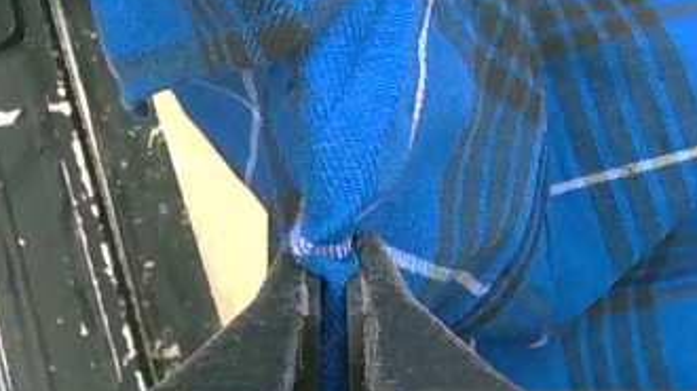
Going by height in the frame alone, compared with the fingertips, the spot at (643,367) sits lower.
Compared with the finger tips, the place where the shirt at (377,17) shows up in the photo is higher.
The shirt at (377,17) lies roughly 4.7 centimetres from the fingertips.
